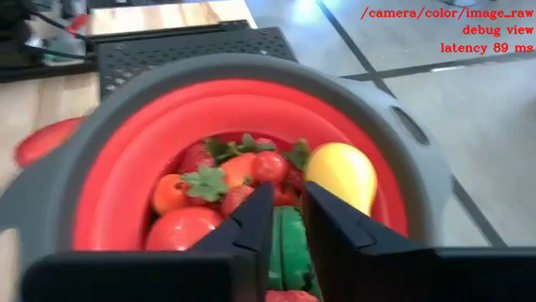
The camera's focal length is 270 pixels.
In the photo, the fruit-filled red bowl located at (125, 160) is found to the left of the gripper.
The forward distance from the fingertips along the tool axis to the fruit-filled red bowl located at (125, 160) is 6.0 centimetres.
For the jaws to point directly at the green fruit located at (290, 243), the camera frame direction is down.
